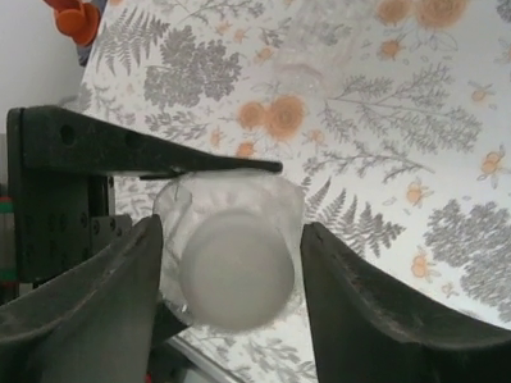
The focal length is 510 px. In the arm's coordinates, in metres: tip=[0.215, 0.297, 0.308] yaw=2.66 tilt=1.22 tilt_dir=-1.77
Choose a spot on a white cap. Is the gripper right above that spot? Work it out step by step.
White cap: pixel (236, 269)
Spot straight below the gripper: (229, 229)
Error right in the image ≈ 0.006 m
Error up in the image ≈ -0.013 m
Image right, in the arm's axes = (cos(yaw), sin(yaw)) = (cos(2.66), sin(2.66)) = (-0.886, 0.463)
Image up, in the arm's axes = (-sin(yaw), cos(yaw)) = (-0.463, -0.886)
Move = error right × image right + error up × image up = 0.006 × (-0.886, 0.463) + (-0.013) × (-0.463, -0.886) = (0.001, 0.014) m
New position = tip + move = (0.215, 0.297) + (0.001, 0.014) = (0.216, 0.311) m
Length of the move = √(0.001² + 0.014²) = 0.014 m
Lined up (within 0.02 m)? 0.014 < 0.02, so yes
